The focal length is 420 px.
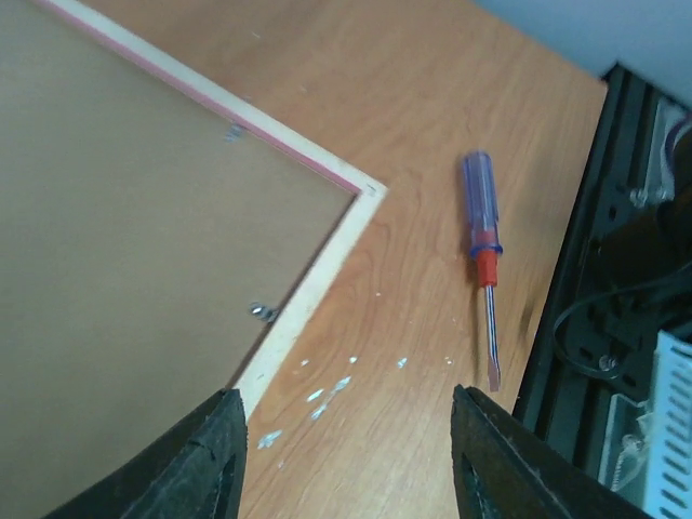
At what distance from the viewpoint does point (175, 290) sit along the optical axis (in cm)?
24.1

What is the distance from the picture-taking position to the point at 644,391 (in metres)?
0.290

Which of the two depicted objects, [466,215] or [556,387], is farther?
[466,215]

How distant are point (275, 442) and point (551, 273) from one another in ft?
0.801

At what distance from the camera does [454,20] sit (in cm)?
45.9

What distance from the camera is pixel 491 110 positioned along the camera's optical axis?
40.4cm

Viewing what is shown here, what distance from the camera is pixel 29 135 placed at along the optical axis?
26.0cm

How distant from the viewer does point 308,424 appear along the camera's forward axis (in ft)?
0.770

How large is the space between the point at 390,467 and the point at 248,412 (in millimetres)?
86

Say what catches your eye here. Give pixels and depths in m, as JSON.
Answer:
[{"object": "black rail", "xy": [606, 324], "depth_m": 0.297}, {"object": "purple-handled screwdriver", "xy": [482, 233], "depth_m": 0.309}]

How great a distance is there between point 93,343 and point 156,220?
0.080 meters

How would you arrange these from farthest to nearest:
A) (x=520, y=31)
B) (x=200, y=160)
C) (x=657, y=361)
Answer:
1. (x=520, y=31)
2. (x=657, y=361)
3. (x=200, y=160)

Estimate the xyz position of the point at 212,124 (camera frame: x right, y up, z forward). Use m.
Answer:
(-0.093, 0.097, 0.301)

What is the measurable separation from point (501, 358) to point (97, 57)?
0.356 m

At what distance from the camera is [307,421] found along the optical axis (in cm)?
23.5

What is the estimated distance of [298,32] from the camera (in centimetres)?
38.0

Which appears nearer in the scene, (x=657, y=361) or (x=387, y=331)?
(x=387, y=331)

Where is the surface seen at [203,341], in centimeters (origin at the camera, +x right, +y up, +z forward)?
(-7.7, -4.4, 23.3)
